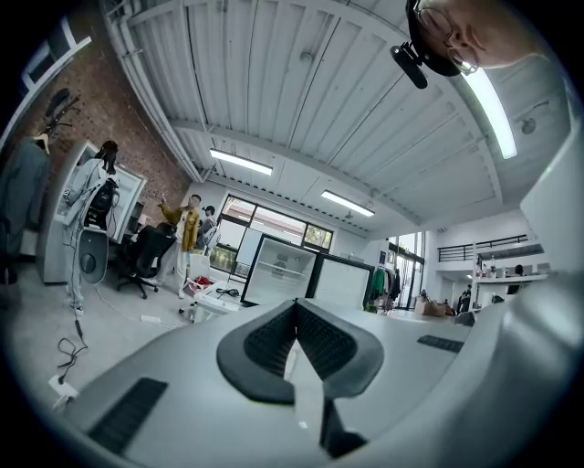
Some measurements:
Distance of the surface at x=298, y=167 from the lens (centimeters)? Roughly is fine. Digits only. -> 272
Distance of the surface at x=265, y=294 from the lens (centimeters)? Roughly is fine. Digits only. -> 103
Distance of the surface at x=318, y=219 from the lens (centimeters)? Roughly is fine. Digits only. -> 463
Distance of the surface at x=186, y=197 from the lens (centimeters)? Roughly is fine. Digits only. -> 374
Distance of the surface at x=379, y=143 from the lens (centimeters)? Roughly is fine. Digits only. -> 163
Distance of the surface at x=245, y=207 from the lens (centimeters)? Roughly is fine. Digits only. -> 439
